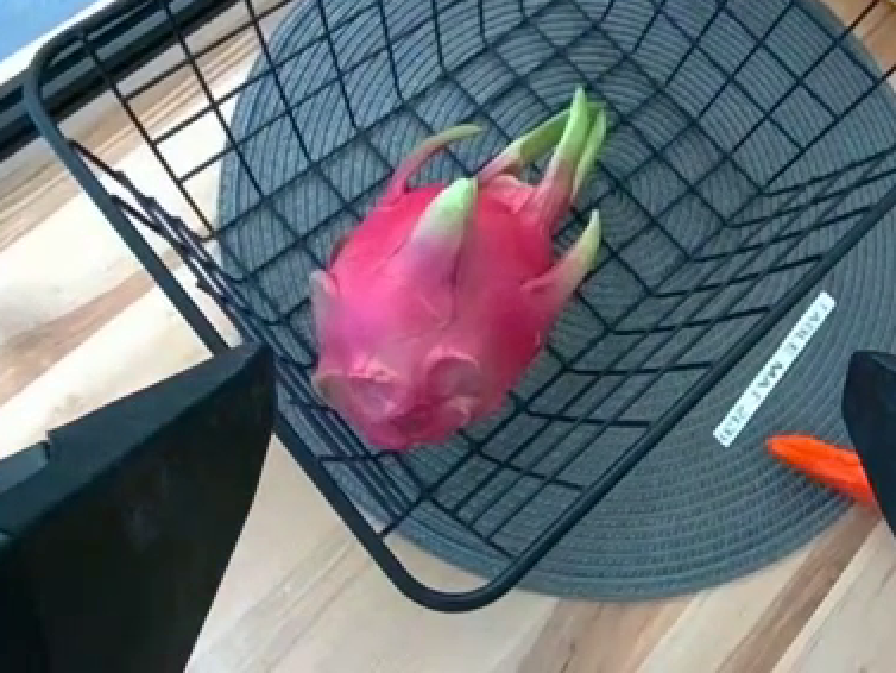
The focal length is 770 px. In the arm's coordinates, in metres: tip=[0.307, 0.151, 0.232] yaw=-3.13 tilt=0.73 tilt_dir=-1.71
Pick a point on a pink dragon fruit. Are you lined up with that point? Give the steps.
Pink dragon fruit: pixel (440, 293)
Where the gripper would land if it went straight down: (460, 497)
Error right in the picture ≈ -0.014 m
Error up in the picture ≈ 0.063 m
Picture right, in the arm's axes = (cos(yaw), sin(yaw)) = (cos(-3.13), sin(-3.13)) = (-1.000, -0.012)
Picture up, in the arm's axes = (-sin(yaw), cos(yaw)) = (0.012, -1.000)
Move = error right * picture right + error up * picture up = -0.014 * (-1.000, -0.012) + 0.063 * (0.012, -1.000) = (0.015, -0.063) m
Target = tip + move = (0.307, 0.151) + (0.015, -0.063) = (0.322, 0.088) m
Length of the move = sqrt(0.015^2 + (-0.063)^2) = 0.065 m
Lined up (within 0.02 m)? 0.065 >= 0.02, so no
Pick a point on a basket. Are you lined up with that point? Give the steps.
Basket: pixel (355, 65)
Where the gripper would land if it went straight down: (460, 497)
Error right in the picture ≈ -0.057 m
Error up in the picture ≈ 0.197 m
Picture right, in the arm's axes = (cos(yaw), sin(yaw)) = (cos(-3.13), sin(-3.13)) = (-1.000, -0.012)
Picture up, in the arm's axes = (-sin(yaw), cos(yaw)) = (0.012, -1.000)
Move = error right * picture right + error up * picture up = -0.057 * (-1.000, -0.012) + 0.197 * (0.012, -1.000) = (0.059, -0.196) m
Target = tip + move = (0.307, 0.151) + (0.059, -0.196) = (0.366, -0.045) m
Length of the move = sqrt(0.059^2 + (-0.196)^2) = 0.205 m
Lined up (within 0.02 m)? 0.205 >= 0.02, so no
